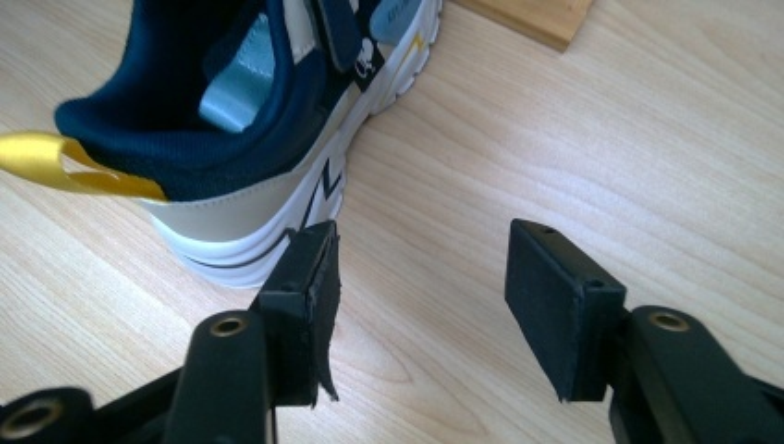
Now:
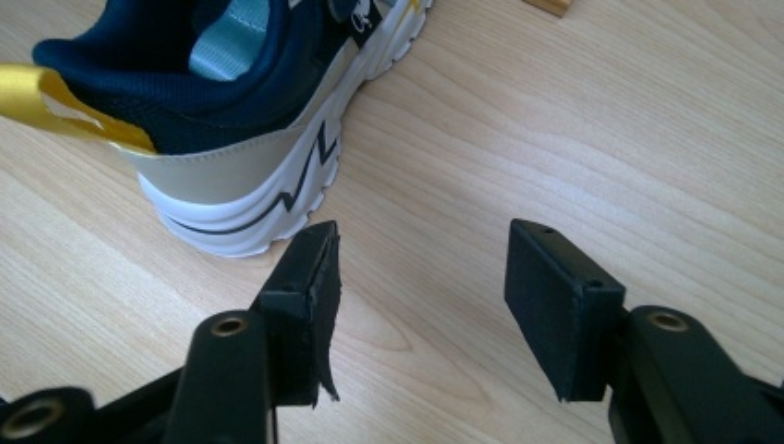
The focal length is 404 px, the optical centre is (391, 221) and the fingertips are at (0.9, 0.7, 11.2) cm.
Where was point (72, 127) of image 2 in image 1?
[89, 188]
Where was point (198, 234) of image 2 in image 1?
[207, 267]
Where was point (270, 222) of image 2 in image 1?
[276, 256]
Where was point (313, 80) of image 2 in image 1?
[317, 125]
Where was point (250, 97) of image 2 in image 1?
[256, 148]
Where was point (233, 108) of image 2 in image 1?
[240, 159]
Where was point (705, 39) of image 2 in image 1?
[706, 75]
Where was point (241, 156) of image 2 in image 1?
[247, 199]
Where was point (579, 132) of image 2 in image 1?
[579, 166]
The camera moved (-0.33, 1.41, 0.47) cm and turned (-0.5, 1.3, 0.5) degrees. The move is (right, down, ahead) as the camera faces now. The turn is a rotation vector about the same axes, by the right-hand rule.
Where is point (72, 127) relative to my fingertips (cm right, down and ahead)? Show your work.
In image 1: (89, 188)
Lens distortion: small
Corrected for the turn = (89, 188) rotated by (0.5, -1.3, -0.5) degrees = (74, 187)
Parallax in y = 187 − 127 = 60 px
Pixels from centre = 187 − 221 = -34 px
Depth = (focal length × move down − pixels from centre × move ahead) / parallax = (404 × 1.41 − (-34) × 0.47) / 60 = (569.64 − (-15.98)) / 60 = 585.62 / 60 = 9.8 cm
Right of the camera = (x − centre x) × depth / focal length = (72 − 391) × 9.8 / 404 = -7.7 cm
Down from the camera = (y − centre y) × depth / focal length = (127 − 221) × 9.8 / 404 = -2.3 cm
From the fingertips = (right, down, depth) − fingertips = (-7.7, -2.3, 9.8) − (0.9, 0.7, 11.2) = (-8.6, -3.0, -1.4) cm
Between the fingers? no
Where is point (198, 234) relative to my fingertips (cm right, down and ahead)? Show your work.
In image 1: (207, 267)
Lens distortion: small
Corrected for the turn = (207, 267) rotated by (0.5, -1.3, -0.5) degrees = (196, 266)
Parallax in y = 266 − 234 = 32 px
Pixels from centre = 266 − 221 = 45 px
Depth = (focal length × move down − pixels from centre × move ahead) / parallax = (404 × 1.41 − 45 × 0.47) / 32 = (569.64 − 21.15) / 32 = 548.49 / 32 = 17.1 cm
Right of the camera = (x − centre x) × depth / focal length = (198 − 391) × 17.1 / 404 = -8.2 cm
Down from the camera = (y − centre y) × depth / focal length = (234 − 221) × 17.1 / 404 = 0.6 cm
From the fingertips = (right, down, depth) − fingertips = (-8.2, 0.6, 17.1) − (0.9, 0.7, 11.2) = (-9.1, -0.1, 5.9) cm
Between the fingers? no
